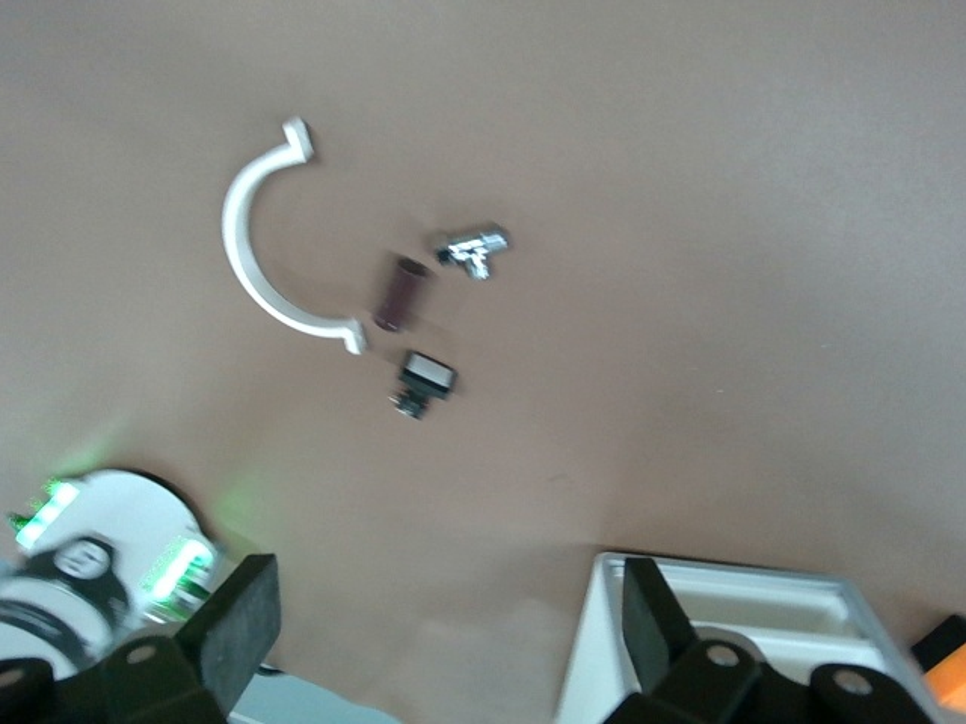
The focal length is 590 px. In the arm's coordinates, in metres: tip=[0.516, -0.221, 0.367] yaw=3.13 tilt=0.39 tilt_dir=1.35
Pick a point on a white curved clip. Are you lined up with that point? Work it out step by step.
White curved clip: at (296, 151)
Where the gripper would land: (509, 244)
Error right in the image ≈ -0.167 m
Error up in the image ≈ 0.079 m
Image right, in the arm's axes = (cos(yaw), sin(yaw)) = (cos(3.13), sin(3.13)) = (-1.000, 0.012)
Image up, in the arm's axes = (-sin(yaw), cos(yaw)) = (-0.012, -1.000)
Move = error right * image right + error up * image up = -0.167 * (-1.000, 0.012) + 0.079 * (-0.012, -1.000) = (0.166, -0.081) m
New position = tip + move = (0.516, -0.221) + (0.166, -0.081) = (0.682, -0.302) m
Distance to move = sqrt(0.166^2 + (-0.081)^2) = 0.185 m
Lined up (within 0.02 m)? 0.185 >= 0.02, so no
